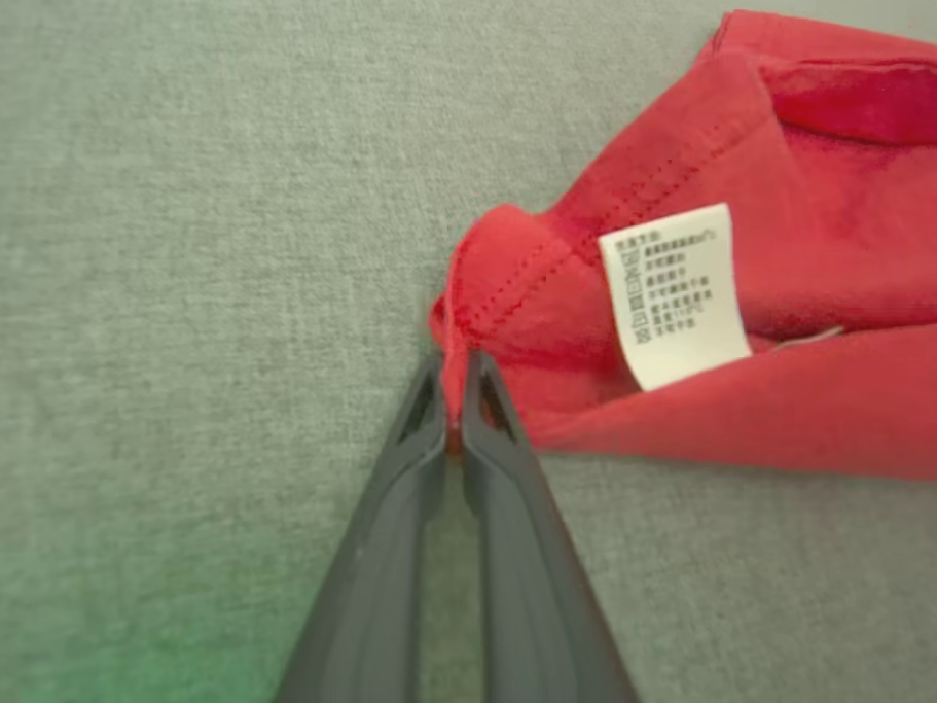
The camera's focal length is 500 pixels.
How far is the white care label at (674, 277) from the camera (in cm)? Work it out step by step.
Physical size ≈ 3.1 cm
Opposite edges: (662, 218), (694, 374)
Apparent size = √((694 - 662)² + (374 - 218)²) = 159 px
Depth = focal length × physical size / apparent size = 500 × 3.1 / 159 = 9.7 cm
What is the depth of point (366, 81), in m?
0.13
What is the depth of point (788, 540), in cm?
10.1
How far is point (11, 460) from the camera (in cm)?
7.6
